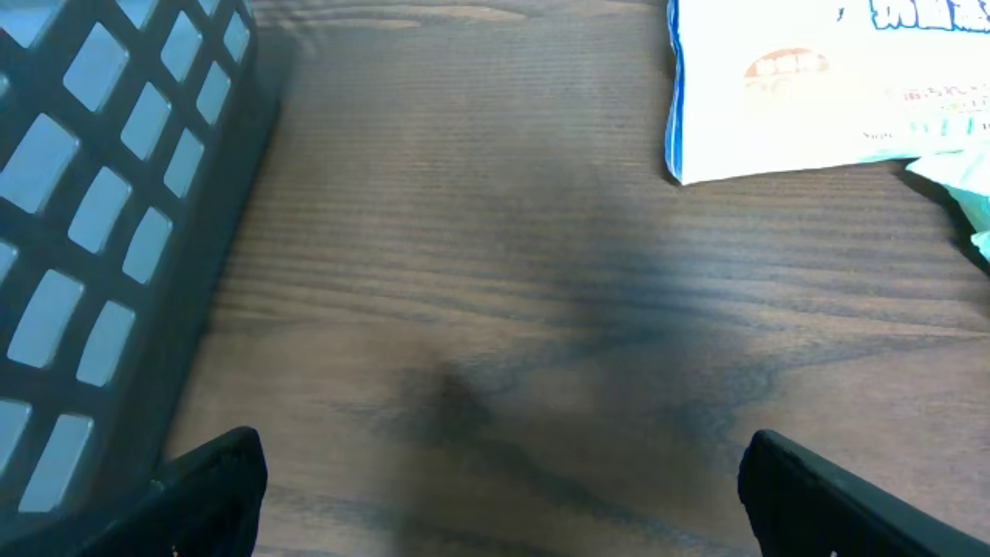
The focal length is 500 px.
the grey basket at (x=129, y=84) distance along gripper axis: 9.7 centimeters
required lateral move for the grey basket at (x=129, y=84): Left
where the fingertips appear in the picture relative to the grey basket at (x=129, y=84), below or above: Below
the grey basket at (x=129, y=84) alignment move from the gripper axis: Left: 11.6 centimeters / up: 5.9 centimeters
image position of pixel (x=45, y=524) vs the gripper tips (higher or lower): Lower
